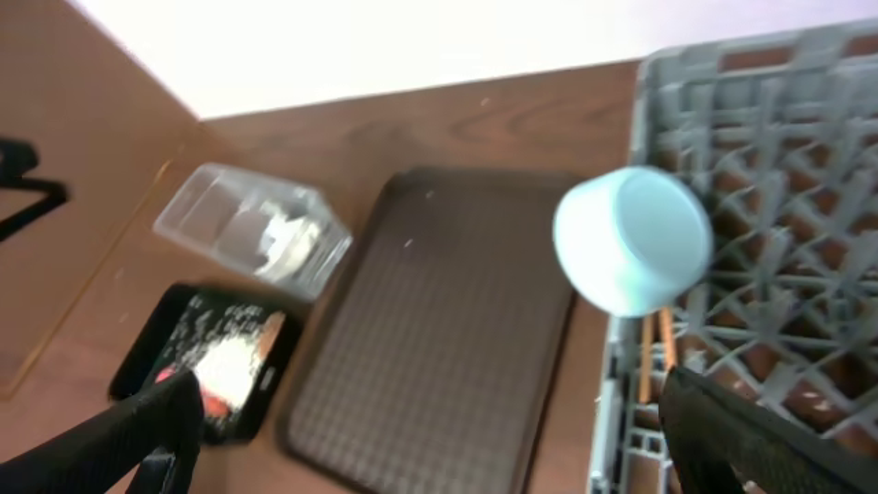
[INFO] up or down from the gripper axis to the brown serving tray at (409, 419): Down.
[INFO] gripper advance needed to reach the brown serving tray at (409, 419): 10.9 inches.
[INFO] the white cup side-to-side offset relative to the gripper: Right 5.4 inches.
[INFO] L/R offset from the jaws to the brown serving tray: Left 1.1 inches.
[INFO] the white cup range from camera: 12.2 inches.
